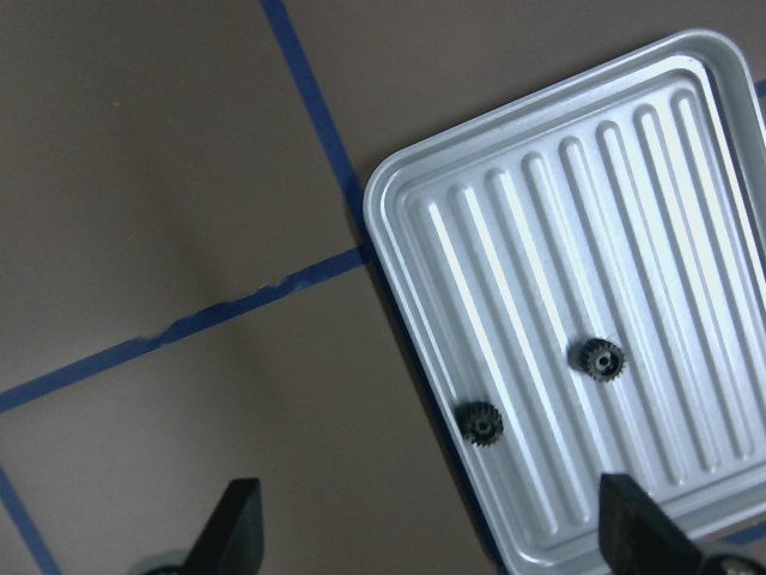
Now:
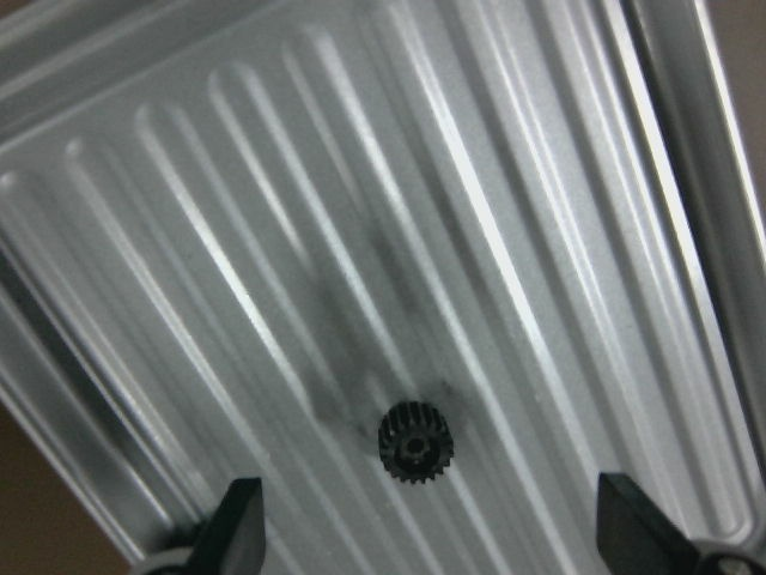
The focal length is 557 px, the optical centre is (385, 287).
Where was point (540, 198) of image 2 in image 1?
[679, 229]
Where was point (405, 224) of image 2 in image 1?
[607, 237]
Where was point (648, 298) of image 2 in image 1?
[734, 289]
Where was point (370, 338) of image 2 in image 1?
[581, 298]
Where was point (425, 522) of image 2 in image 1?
[598, 415]
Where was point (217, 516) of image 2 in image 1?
on the gripper
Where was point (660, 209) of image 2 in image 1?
[742, 239]
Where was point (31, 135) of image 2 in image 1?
[434, 180]
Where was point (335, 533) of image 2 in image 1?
[546, 416]
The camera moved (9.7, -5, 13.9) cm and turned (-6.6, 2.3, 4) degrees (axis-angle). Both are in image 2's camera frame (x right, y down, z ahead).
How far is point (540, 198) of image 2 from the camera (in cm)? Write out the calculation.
Match in image 1: (679, 229)
Lens distortion: small
Corrected for the turn = (679, 229) rotated by (6.6, -2.3, -4) degrees = (650, 145)
Shift in x = 650 - 540 = 110 px
Pixels from centre = 650 - 385 = 265 px
Depth = (focal length * move right - pixels from centre * move ahead) / shift = (557 * 9.7 - 265 * 13.9) / 110 = (5402.9 - 3683.5) / 110 = 1719.4 / 110 = 15.6 cm
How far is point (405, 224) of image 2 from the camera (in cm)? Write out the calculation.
Match in image 1: (607, 237)
Lens distortion: small
Corrected for the turn = (607, 237) rotated by (6.6, -2.3, -4) degrees = (579, 158)
Shift in x = 579 - 405 = 174 px
Pixels from centre = 579 - 385 = 194 px
Depth = (focal length * move right - pixels from centre * move ahead) / shift = (557 * 9.7 - 194 * 13.9) / 174 = (5402.9 - 2696.6) / 174 = 2706.3 / 174 = 15.6 cm
